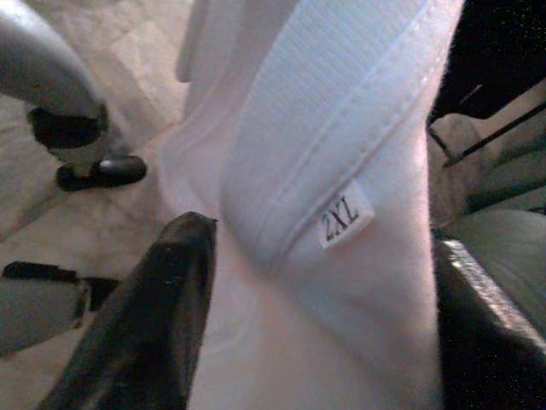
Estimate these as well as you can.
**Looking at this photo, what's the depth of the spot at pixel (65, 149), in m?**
0.441 m

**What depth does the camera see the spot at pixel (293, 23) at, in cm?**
7.0 cm

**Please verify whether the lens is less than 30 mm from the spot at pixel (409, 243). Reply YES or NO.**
NO

